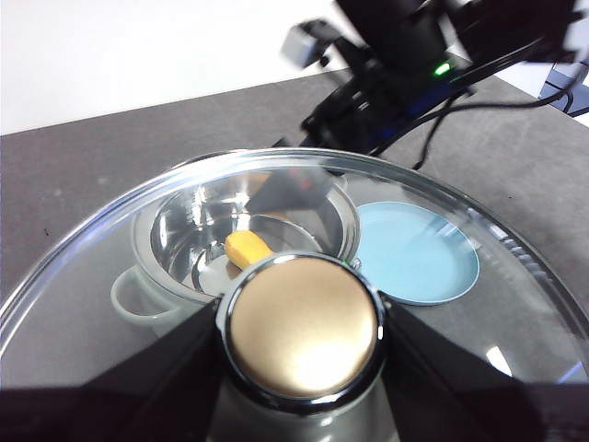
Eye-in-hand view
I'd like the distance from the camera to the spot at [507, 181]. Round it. roughly 0.75 meters
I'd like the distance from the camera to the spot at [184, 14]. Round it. roughly 0.77 meters
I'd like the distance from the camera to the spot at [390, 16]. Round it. roughly 0.31 meters
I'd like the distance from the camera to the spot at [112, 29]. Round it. roughly 0.72 meters
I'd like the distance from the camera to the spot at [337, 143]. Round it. roughly 0.37 meters
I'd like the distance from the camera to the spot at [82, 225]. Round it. roughly 0.17 meters
